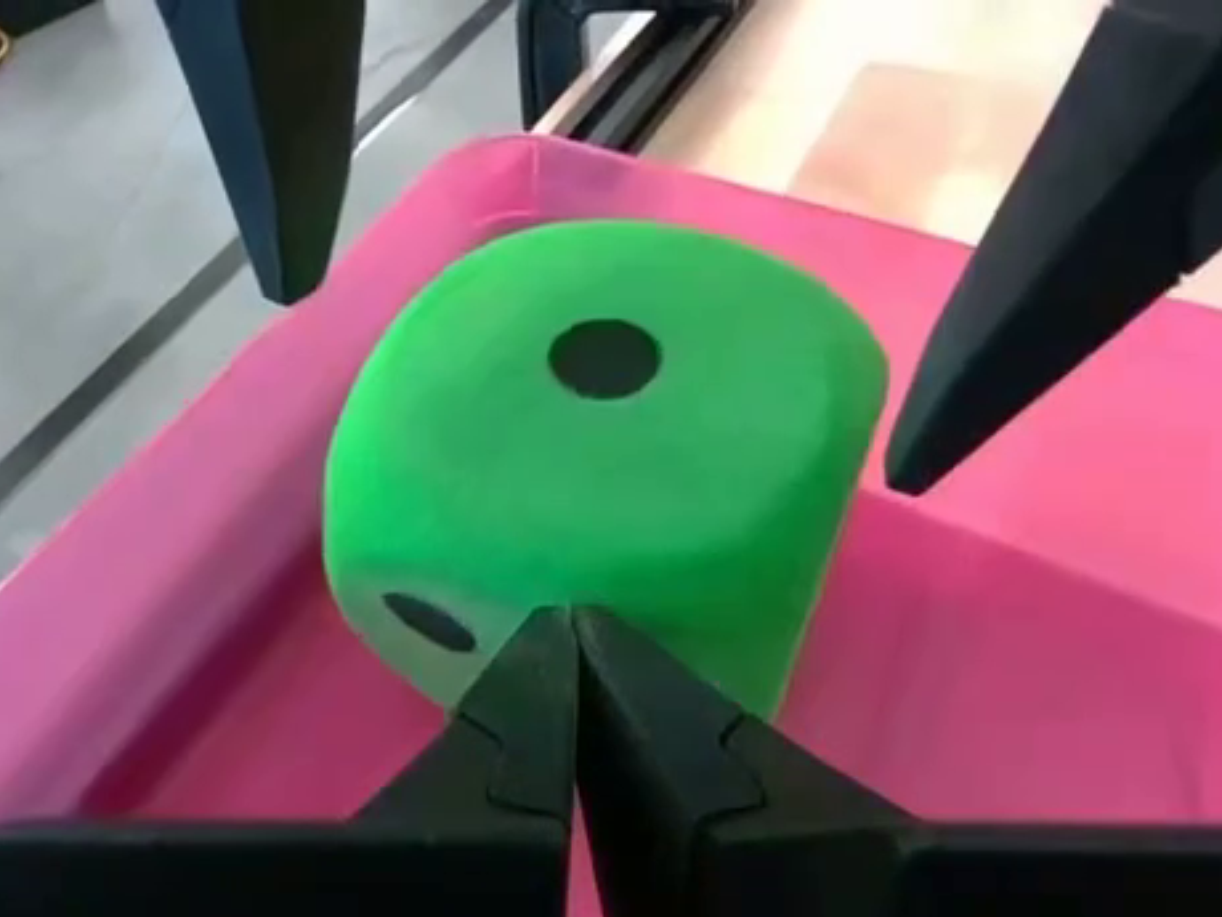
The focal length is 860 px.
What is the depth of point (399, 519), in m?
0.12
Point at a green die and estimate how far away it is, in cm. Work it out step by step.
Location: (601, 439)
Edge pixels: (351, 393), (827, 552)
Span in the image = √((827 - 351)² + (552 - 393)²) = 502 px
Real span ≈ 7.4 cm
Distance = focal length × real span / span in the image = 860 × 7.4 / 502 = 12.7 cm
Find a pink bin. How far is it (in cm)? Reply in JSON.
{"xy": [1066, 665], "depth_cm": 17.5}
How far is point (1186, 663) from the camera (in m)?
0.17
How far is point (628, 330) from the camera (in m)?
0.14
